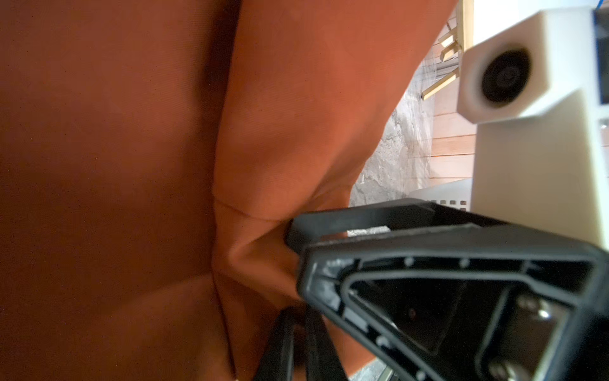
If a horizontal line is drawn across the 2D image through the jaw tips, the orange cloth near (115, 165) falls above it.
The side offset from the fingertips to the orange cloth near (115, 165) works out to 0.05 m to the left.
